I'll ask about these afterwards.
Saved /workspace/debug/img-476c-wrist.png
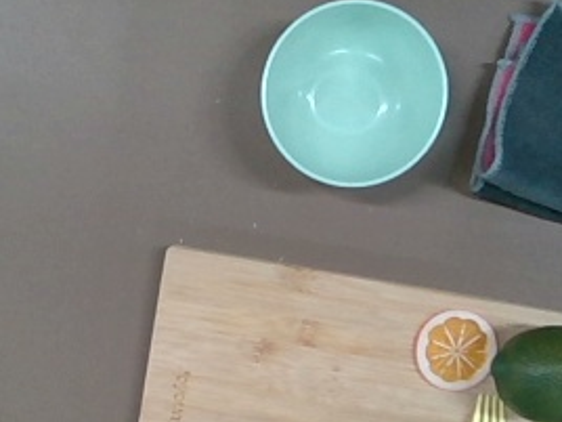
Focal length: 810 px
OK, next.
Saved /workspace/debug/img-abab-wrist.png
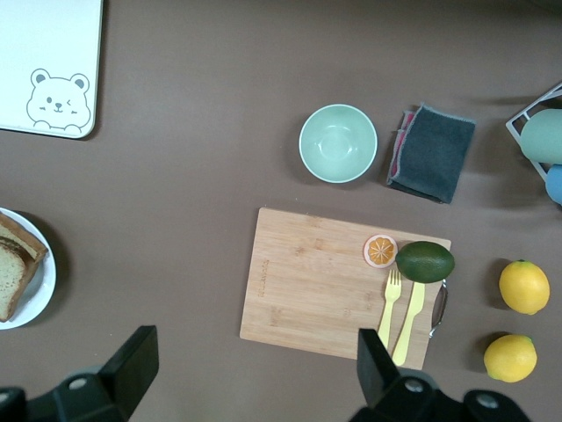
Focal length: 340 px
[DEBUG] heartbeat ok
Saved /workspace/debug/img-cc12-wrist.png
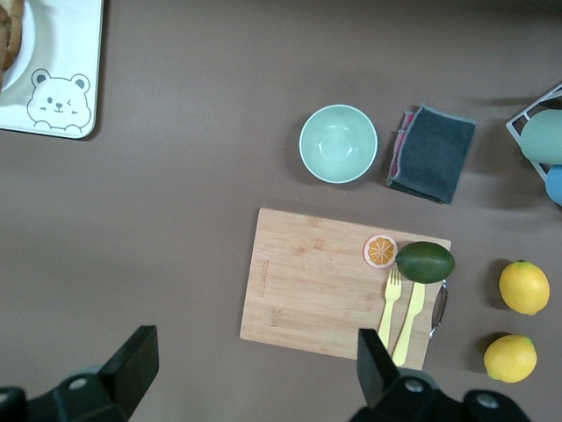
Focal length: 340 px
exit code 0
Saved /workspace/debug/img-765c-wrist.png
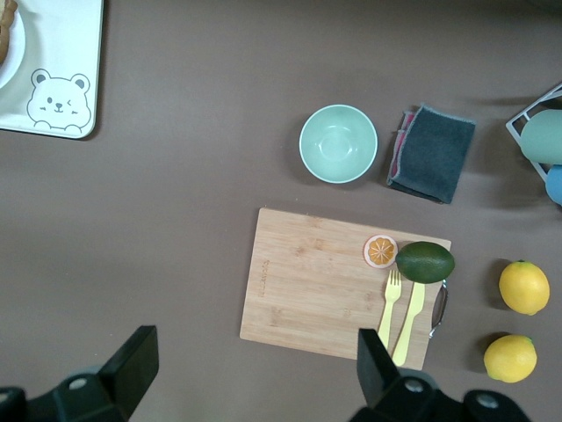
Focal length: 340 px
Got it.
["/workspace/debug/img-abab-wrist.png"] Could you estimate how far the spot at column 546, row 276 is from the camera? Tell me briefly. 576 mm from the camera.
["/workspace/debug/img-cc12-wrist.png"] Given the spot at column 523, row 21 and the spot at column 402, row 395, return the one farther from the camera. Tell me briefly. Farther: the spot at column 523, row 21
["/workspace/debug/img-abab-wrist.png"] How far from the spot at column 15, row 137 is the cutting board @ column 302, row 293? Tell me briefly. About 582 mm apart.
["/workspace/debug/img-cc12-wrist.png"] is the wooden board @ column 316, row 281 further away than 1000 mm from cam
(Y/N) N
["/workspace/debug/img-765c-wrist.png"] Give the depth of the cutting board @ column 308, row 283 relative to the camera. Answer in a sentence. It's 586 mm away.
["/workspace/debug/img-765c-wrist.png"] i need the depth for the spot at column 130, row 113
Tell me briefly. Depth: 588 mm.
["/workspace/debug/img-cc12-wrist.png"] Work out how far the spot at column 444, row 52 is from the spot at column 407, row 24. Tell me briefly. Around 75 mm, point to point.
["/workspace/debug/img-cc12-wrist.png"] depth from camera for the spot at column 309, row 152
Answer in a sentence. The camera is 553 mm from the spot at column 309, row 152.
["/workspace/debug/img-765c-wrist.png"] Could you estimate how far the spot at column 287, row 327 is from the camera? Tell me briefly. 598 mm, roughly.
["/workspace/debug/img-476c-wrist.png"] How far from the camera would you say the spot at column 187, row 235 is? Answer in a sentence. That's 587 mm.
